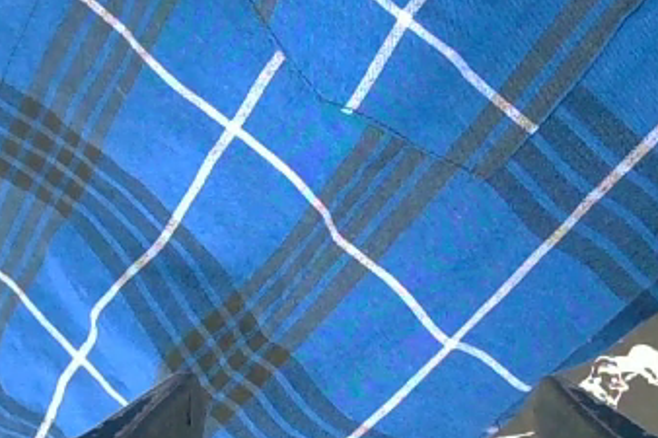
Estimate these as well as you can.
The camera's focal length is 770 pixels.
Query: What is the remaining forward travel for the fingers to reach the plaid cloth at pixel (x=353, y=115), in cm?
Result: About 11.3 centimetres
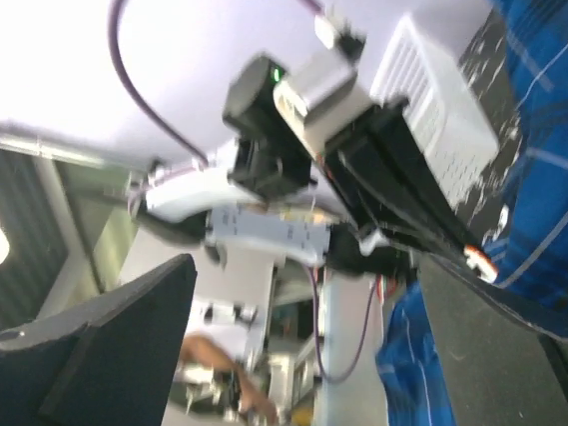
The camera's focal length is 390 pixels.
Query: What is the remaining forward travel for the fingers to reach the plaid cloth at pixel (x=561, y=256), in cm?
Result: About 4.9 centimetres
